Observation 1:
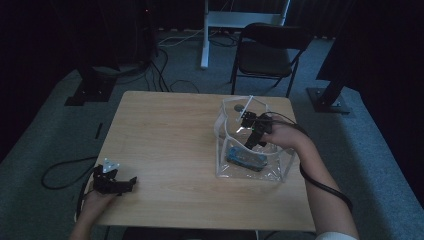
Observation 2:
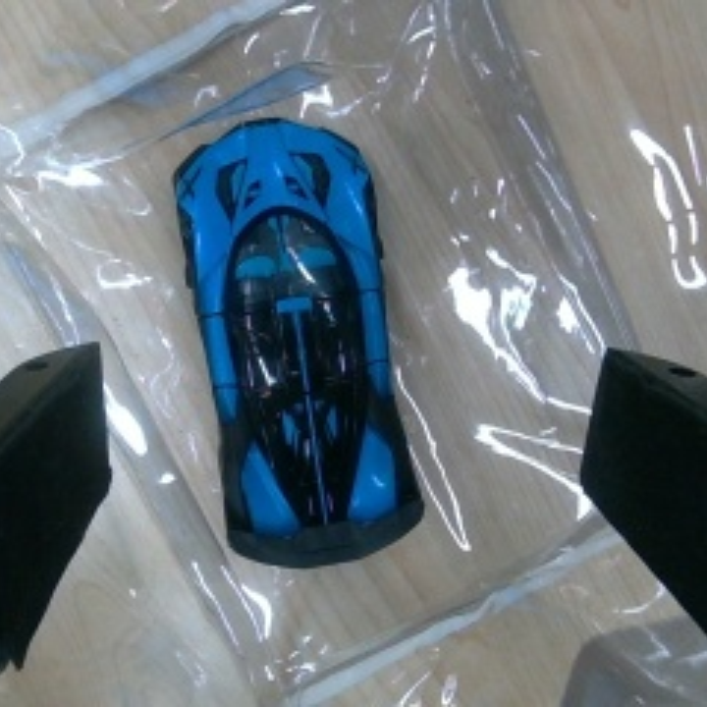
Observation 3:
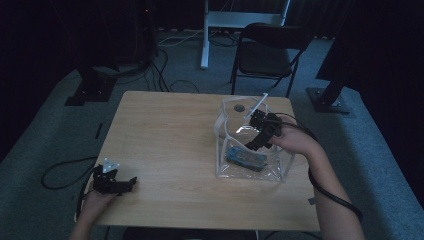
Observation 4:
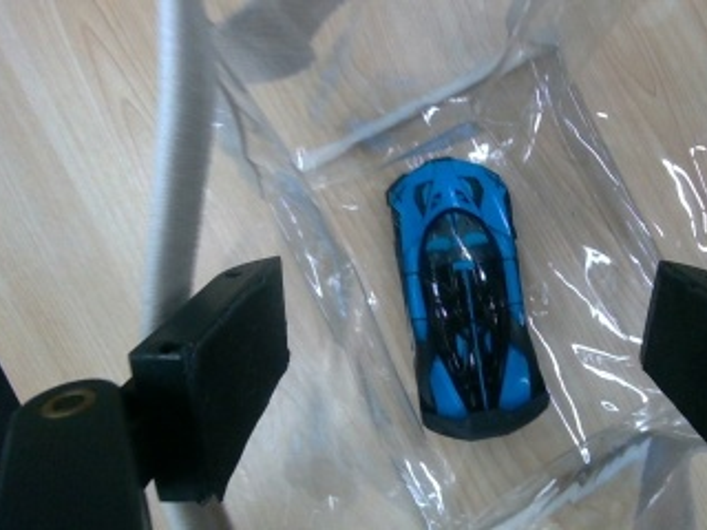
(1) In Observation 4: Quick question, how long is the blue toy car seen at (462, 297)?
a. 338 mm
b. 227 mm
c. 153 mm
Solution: c
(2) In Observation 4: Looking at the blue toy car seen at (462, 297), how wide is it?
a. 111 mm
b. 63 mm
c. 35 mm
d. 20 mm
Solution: b
